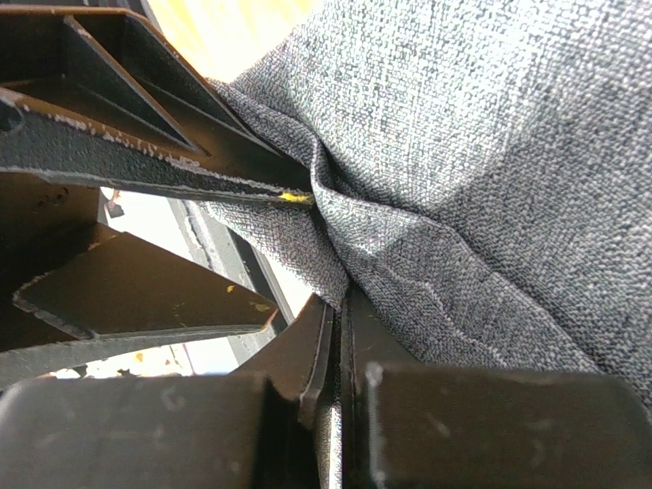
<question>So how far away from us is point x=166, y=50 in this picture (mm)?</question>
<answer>131</answer>
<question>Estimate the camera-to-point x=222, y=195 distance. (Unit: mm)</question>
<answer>117</answer>
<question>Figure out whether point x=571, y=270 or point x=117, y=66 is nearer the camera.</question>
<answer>point x=571, y=270</answer>
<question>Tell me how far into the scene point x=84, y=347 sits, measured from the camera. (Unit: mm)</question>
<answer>134</answer>
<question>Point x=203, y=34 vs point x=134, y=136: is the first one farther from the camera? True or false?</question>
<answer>True</answer>
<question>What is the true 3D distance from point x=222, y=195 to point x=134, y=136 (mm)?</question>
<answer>26</answer>
